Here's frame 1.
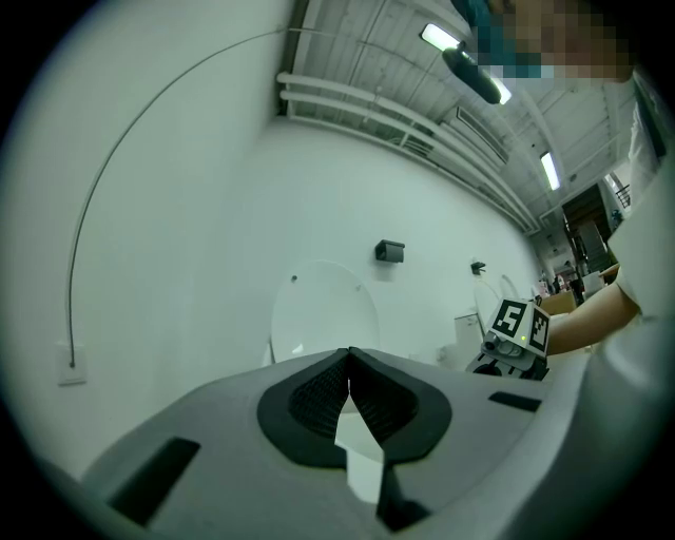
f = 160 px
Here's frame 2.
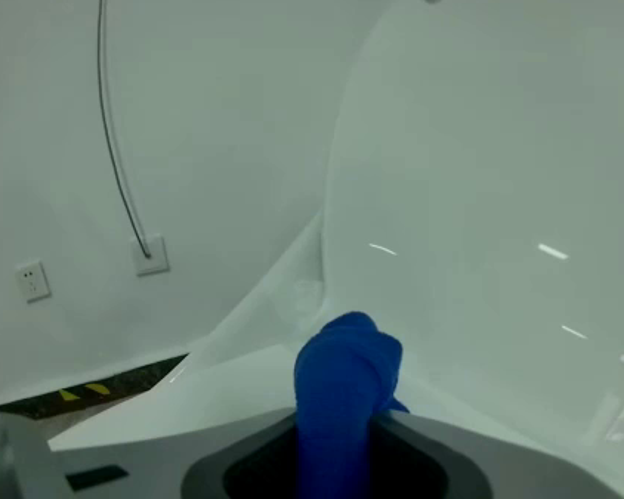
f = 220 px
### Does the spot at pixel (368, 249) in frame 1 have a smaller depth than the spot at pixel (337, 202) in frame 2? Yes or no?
No

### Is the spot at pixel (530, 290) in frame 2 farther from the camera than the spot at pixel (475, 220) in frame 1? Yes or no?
No

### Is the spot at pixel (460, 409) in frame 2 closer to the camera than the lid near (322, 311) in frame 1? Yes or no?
Yes

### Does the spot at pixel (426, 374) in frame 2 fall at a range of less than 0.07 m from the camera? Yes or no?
No

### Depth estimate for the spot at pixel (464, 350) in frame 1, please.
~0.743 m

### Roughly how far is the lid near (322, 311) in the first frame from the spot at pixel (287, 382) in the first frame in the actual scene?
~0.462 m

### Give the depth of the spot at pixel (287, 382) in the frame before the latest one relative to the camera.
~0.064 m

